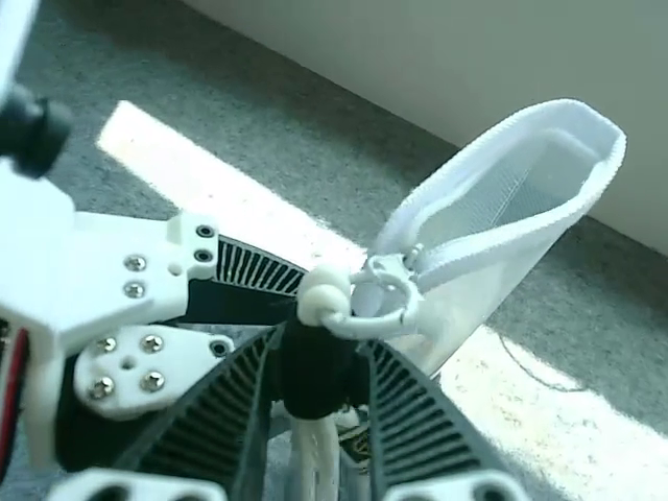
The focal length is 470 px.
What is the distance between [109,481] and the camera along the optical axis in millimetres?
69

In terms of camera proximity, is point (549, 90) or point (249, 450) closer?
point (249, 450)

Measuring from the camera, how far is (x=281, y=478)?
0.903ft

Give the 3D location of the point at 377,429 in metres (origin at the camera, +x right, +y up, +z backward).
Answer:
(0.006, -0.034, -0.090)

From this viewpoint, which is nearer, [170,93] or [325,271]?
[325,271]

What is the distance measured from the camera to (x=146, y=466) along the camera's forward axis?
7.6cm

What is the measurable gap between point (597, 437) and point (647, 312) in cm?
14.5

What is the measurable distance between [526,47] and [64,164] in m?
0.426

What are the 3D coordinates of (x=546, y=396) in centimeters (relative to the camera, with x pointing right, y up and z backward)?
(14.4, -10.5, -34.1)

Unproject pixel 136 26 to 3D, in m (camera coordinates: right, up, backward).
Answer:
(-0.255, 0.272, -0.573)

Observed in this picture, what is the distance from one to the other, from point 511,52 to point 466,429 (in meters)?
0.441

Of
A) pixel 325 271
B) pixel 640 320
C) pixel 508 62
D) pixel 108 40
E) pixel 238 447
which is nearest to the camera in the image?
pixel 238 447

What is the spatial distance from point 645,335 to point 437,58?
325 millimetres

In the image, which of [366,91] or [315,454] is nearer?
[315,454]

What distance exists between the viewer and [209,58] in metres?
0.554

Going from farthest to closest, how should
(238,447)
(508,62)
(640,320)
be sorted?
(508,62) > (640,320) > (238,447)

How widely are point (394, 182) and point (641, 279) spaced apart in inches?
9.73

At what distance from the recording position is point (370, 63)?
1.759ft

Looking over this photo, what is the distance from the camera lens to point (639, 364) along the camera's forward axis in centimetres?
37.4

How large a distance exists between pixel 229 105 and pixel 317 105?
9.7cm

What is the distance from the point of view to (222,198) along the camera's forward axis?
0.413 metres

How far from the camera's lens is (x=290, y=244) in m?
0.392

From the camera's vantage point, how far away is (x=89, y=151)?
422 mm
